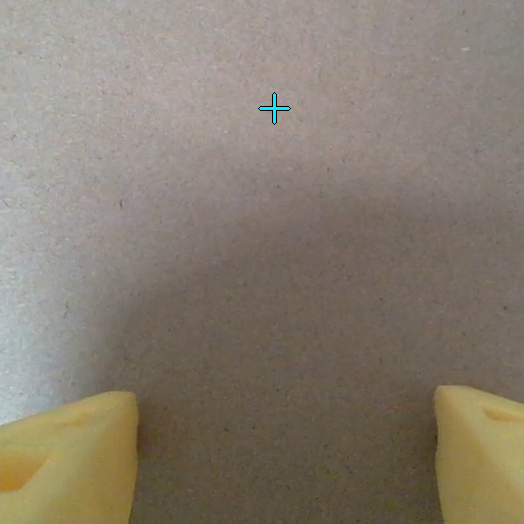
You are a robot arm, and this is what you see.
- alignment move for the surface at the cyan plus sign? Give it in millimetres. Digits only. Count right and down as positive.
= (-2, -48)
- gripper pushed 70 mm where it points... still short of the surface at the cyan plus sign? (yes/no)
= no
